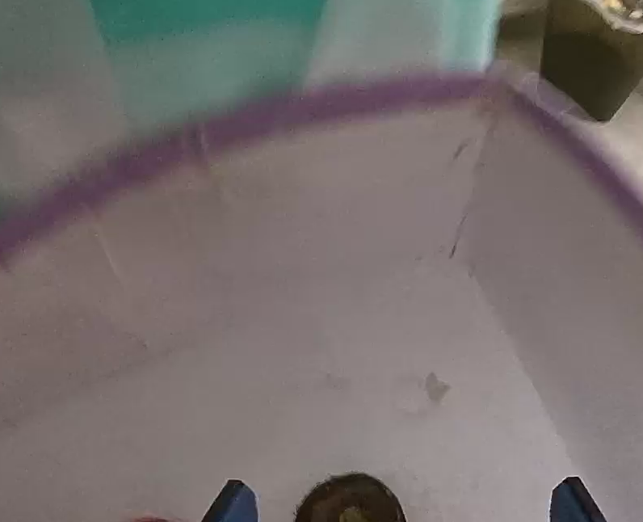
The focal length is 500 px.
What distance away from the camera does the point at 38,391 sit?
0.20m

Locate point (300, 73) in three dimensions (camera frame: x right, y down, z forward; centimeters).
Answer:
(-0.7, -5.4, 13.5)

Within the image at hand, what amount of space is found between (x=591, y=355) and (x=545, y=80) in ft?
2.89

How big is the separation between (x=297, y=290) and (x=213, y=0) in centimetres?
14.5

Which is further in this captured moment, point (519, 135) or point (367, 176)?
point (367, 176)

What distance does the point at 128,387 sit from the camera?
8.76 inches

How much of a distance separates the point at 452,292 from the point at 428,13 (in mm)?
144

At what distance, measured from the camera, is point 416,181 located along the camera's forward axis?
0.19m

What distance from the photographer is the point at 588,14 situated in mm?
696

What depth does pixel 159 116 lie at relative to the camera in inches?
5.34

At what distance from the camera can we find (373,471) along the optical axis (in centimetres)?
19.2

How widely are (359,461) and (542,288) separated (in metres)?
0.10

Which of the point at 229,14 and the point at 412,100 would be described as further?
the point at 412,100

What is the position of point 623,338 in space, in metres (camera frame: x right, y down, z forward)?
(0.100, 0.023, 0.142)

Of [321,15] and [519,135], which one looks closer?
[321,15]

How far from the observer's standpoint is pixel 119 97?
12.3 centimetres

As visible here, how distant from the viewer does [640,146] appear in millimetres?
833

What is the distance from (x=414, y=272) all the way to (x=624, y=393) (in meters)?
0.12

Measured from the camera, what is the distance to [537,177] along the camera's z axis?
0.16m

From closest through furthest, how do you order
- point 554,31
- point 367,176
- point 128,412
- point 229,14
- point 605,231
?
point 229,14
point 605,231
point 367,176
point 128,412
point 554,31

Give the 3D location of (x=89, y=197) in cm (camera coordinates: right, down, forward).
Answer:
(-7.4, -2.3, 14.6)

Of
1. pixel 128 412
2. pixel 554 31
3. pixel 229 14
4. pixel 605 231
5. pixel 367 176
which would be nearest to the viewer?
pixel 229 14

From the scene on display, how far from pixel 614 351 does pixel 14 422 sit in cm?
27.5
